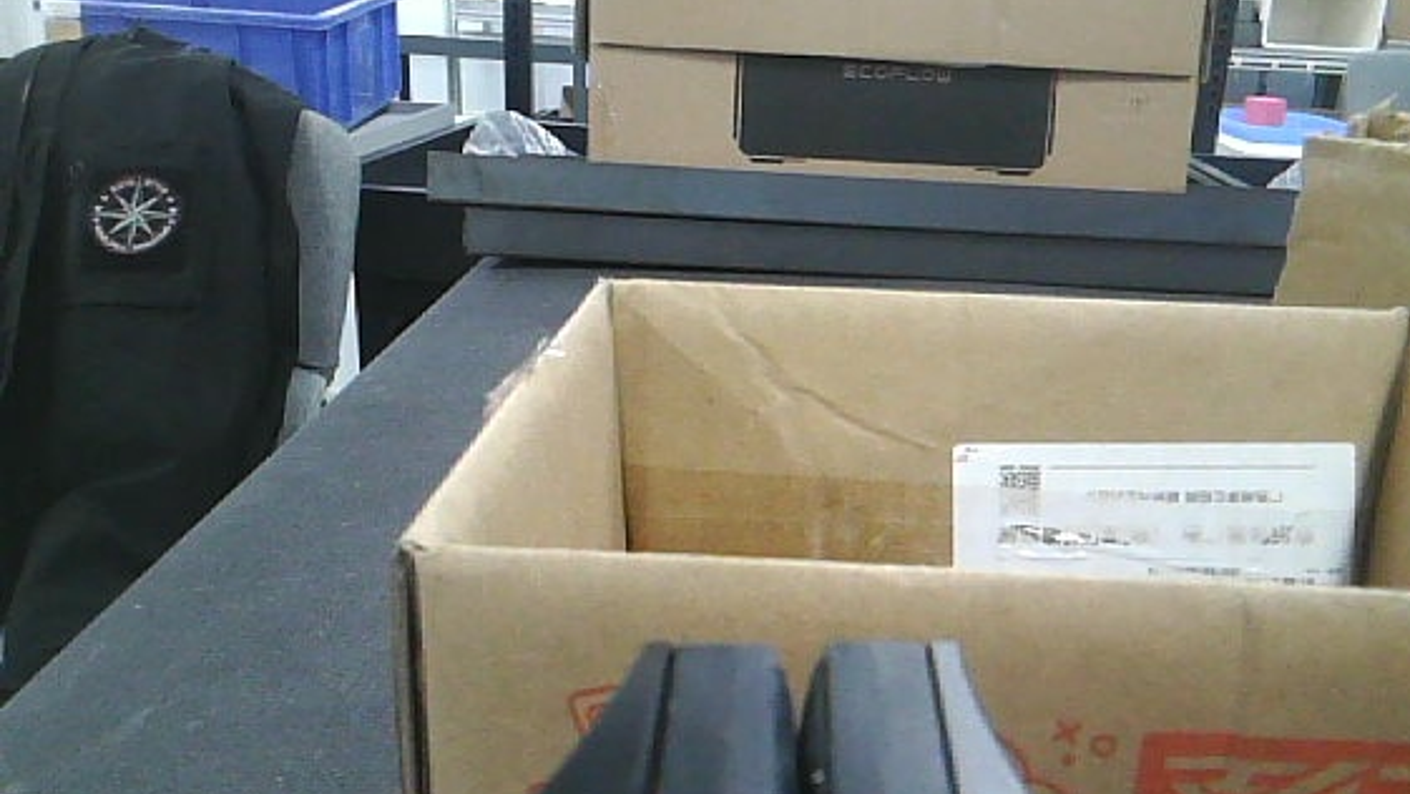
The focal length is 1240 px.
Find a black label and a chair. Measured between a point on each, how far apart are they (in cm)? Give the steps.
Black label: pixel (896, 116), depth ~ 97.3 cm
Chair: pixel (139, 305), depth ~ 104.5 cm
Gap in the image plane ~ 64.4 cm
Depth gap = 104.5 - 97.3 = 7.2 cm
Straight-line distance = sqrt(gap in the image plane**2 + depth gap**2) = sqrt(64.4**2 + 7.2**2) = 64.8 cm
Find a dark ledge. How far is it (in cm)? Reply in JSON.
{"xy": [855, 202], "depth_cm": 91.0}
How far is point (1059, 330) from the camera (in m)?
0.342
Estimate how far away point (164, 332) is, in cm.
104.9
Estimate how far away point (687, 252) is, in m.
0.919
